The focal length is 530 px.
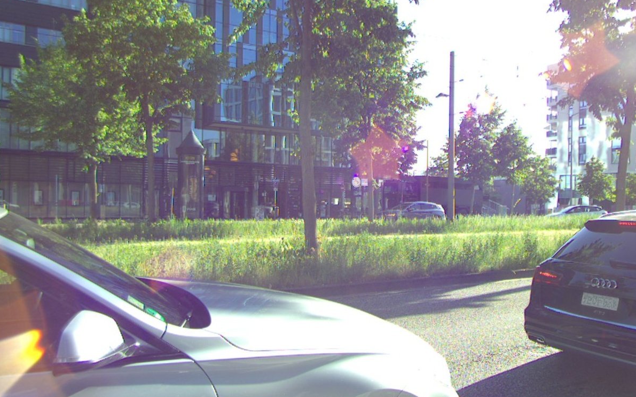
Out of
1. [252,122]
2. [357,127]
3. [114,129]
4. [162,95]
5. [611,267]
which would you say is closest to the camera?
[611,267]

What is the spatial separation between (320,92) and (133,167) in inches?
1055

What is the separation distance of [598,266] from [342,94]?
18.3 metres

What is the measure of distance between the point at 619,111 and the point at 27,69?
83.1 ft

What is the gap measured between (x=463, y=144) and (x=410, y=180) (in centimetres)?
509

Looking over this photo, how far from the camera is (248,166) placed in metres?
48.2

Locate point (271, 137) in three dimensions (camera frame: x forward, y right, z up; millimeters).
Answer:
(55286, -5019, 6189)

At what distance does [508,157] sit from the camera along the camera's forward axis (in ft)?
95.5

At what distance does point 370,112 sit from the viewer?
80.3 ft

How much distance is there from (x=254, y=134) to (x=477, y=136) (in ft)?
65.3

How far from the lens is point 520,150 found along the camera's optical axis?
92.1 feet

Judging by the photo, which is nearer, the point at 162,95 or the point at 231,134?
the point at 162,95

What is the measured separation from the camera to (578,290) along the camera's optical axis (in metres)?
4.30

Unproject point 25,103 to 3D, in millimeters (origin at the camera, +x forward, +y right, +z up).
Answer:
(26227, -14835, 4646)

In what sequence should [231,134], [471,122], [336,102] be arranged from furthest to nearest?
[231,134]
[471,122]
[336,102]

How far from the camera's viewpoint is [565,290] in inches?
176

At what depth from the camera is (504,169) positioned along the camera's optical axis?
28.3 m

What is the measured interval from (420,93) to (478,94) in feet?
73.1

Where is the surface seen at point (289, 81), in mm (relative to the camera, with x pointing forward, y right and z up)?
(8793, -490, 1877)

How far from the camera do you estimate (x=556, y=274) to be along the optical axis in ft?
15.4

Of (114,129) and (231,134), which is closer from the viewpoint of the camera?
(114,129)

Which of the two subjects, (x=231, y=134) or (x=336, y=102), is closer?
(x=336, y=102)

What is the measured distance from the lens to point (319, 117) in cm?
2251
